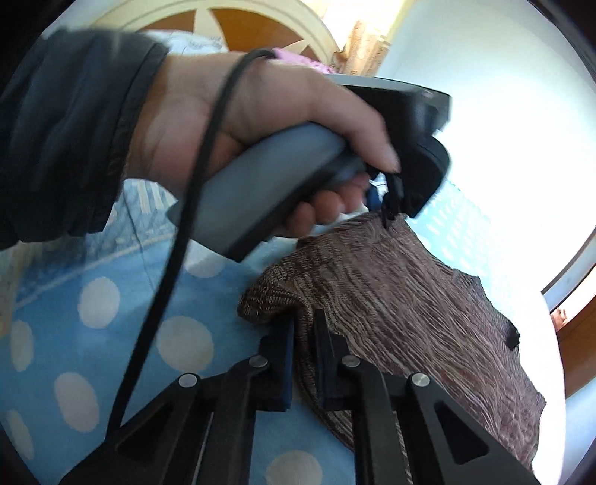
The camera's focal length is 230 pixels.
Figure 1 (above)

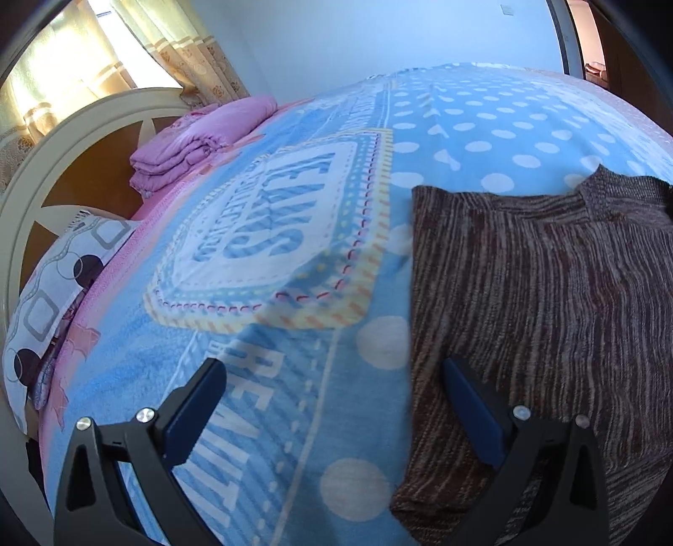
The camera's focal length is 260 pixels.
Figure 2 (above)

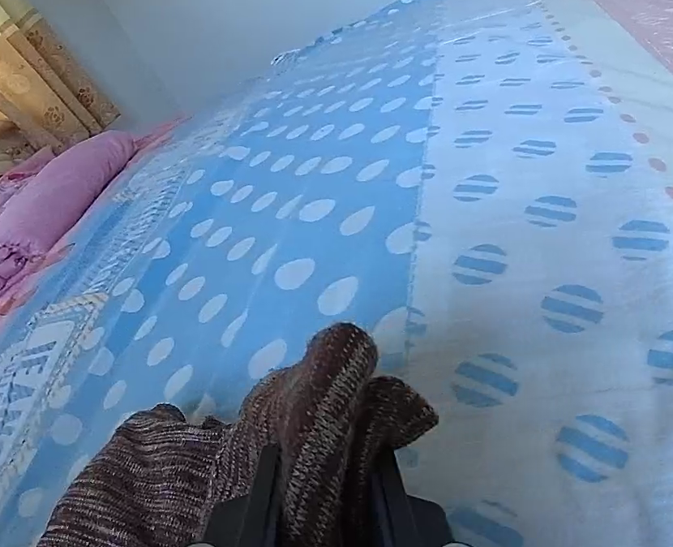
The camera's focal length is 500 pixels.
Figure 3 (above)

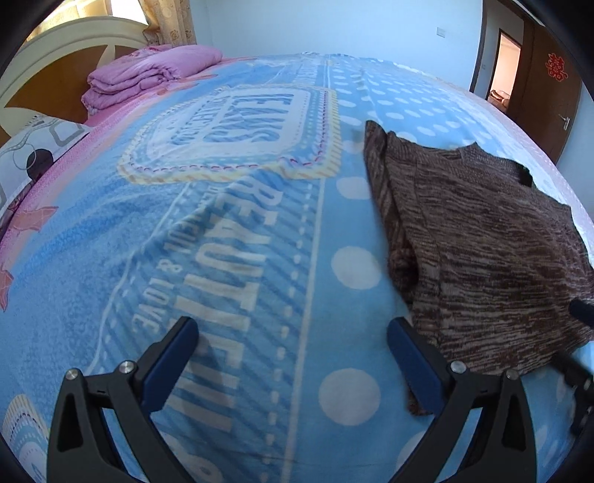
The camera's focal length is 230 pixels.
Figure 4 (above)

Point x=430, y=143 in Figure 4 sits 23.9 cm from the camera.
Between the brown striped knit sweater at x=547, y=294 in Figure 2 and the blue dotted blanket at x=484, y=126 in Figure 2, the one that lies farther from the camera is the blue dotted blanket.
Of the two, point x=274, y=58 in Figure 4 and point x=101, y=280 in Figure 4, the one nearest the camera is point x=101, y=280 in Figure 4.
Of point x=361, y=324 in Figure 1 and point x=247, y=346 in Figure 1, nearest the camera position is point x=247, y=346 in Figure 1.
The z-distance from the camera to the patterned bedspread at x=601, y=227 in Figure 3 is 23.3 cm.
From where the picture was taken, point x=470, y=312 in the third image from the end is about 10.5 cm away.
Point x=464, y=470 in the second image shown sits 6.6 cm from the camera.
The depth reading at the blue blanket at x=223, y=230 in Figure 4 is 14.4 cm.
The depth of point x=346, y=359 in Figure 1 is 7.5 cm.
